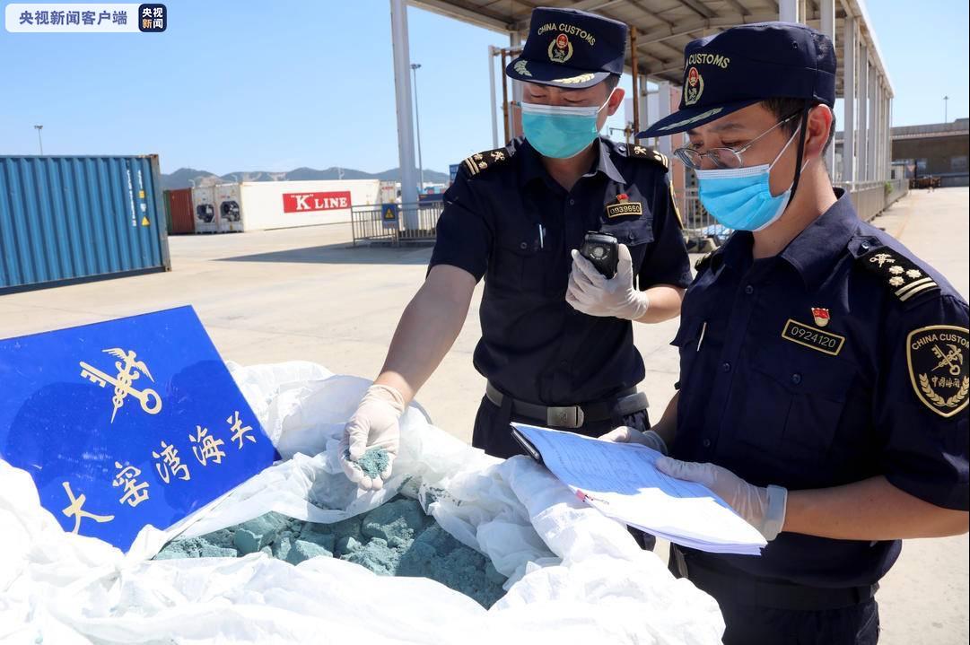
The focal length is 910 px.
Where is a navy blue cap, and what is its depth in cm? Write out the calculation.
Pixel: (751, 73)
Edge pixels: (636, 135), (833, 47)
Size in the image = √((833 - 636)² + (135 - 47)²) = 216 px
True size ≈ 24.1 cm
Depth = focal length · true size / size in the image = 910 · 24.1 / 216 = 101.5 cm
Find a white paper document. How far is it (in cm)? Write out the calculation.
Pixel: (642, 491)
Edge pixels: (512, 425), (761, 551)
Size in the image = √((761 - 512)² + (551 - 425)²) = 279 px
True size ≈ 30.2 cm
Depth = focal length · true size / size in the image = 910 · 30.2 / 279 = 98.5 cm
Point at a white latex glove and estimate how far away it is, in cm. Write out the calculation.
Pixel: (735, 492)
Edge pixels: (661, 457), (783, 518)
Size in the image = √((783 - 661)² + (518 - 457)²) = 136 px
True size ≈ 15.0 cm
Depth = focal length · true size / size in the image = 910 · 15.0 / 136 = 100.4 cm
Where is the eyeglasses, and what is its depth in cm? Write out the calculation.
Pixel: (722, 152)
Edge pixels: (684, 164), (800, 112)
Size in the image = √((800 - 684)² + (164 - 112)²) = 127 px
True size ≈ 15.3 cm
Depth = focal length · true size / size in the image = 910 · 15.3 / 127 = 109.6 cm
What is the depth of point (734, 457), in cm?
106.4
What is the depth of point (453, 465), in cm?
120.9
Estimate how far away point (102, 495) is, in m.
1.10
